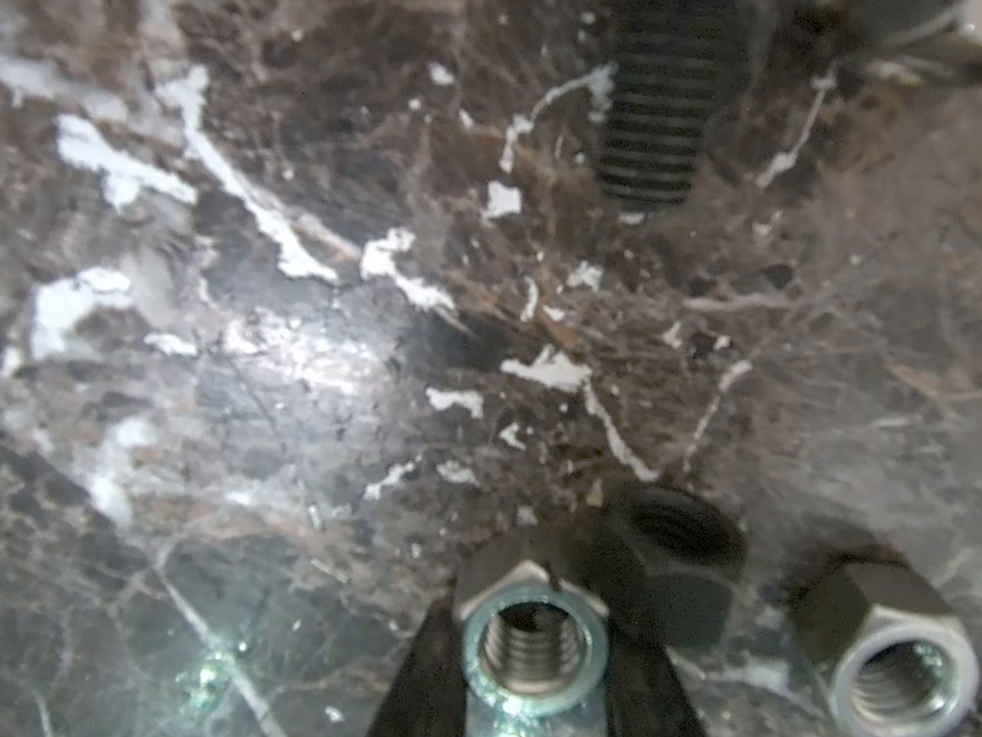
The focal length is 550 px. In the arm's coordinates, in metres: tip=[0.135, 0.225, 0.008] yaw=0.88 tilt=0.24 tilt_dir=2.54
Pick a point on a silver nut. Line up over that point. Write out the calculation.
Silver nut: at (533, 654)
Where the gripper would land: (539, 627)
Error right in the image ≈ -0.001 m
Error up in the image ≈ 0.001 m
Image right, in the arm's axes = (cos(yaw), sin(yaw)) = (cos(0.88), sin(0.88)) = (0.637, 0.771)
Image up, in the arm's axes = (-sin(yaw), cos(yaw)) = (-0.771, 0.637)
Move = error right × image right + error up × image up = -0.001 × (0.637, 0.771) + 0.001 × (-0.771, 0.637) = (-0.001, 0.000) m
Target = tip + move = (0.135, 0.225) + (-0.001, 0.000) = (0.134, 0.225) m
Length of the move = √((-0.001)² + 0.000²) = 0.001 m
Lined up already (within 0.02 m)? 0.001 < 0.02, so yes
